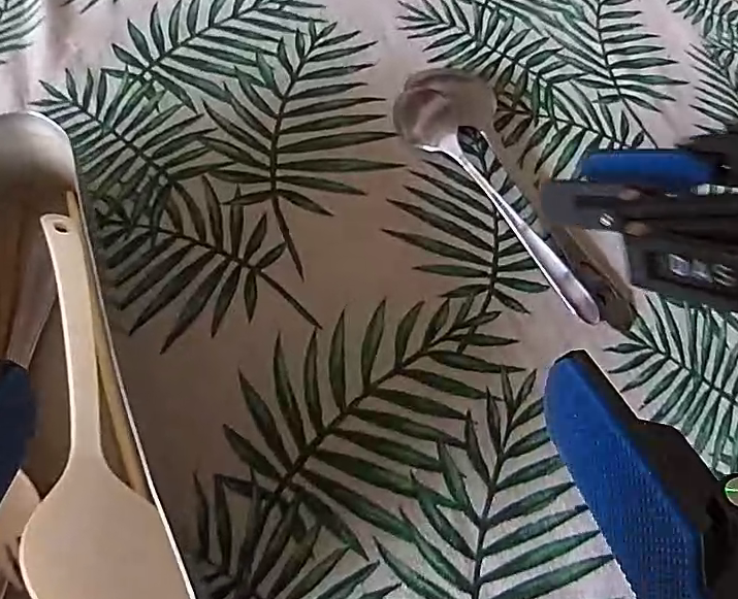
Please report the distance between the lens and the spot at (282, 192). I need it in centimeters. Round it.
27 centimeters.
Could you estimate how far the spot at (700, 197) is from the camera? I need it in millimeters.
187 millimeters.
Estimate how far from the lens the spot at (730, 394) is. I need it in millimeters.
258 millimeters.
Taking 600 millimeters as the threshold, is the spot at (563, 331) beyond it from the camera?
No.
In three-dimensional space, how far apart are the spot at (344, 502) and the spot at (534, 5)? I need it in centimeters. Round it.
30 centimeters.
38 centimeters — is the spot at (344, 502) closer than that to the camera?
Yes.
